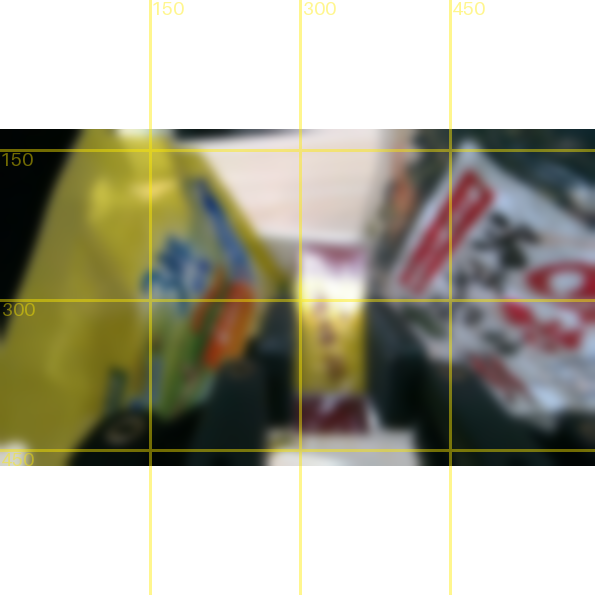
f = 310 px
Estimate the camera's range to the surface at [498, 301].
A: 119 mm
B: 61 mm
A: 119 mm
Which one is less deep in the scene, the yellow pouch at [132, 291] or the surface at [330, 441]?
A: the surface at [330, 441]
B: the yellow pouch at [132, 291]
B: the yellow pouch at [132, 291]
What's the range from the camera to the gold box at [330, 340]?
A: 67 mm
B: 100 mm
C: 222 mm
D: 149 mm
B: 100 mm
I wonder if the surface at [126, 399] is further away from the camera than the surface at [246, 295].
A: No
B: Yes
A: No
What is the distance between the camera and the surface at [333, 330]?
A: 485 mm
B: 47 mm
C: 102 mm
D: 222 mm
C: 102 mm
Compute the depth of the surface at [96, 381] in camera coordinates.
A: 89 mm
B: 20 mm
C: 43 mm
A: 89 mm
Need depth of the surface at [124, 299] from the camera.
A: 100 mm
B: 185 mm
A: 100 mm
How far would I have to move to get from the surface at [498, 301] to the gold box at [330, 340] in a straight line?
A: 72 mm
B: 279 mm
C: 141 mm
A: 72 mm
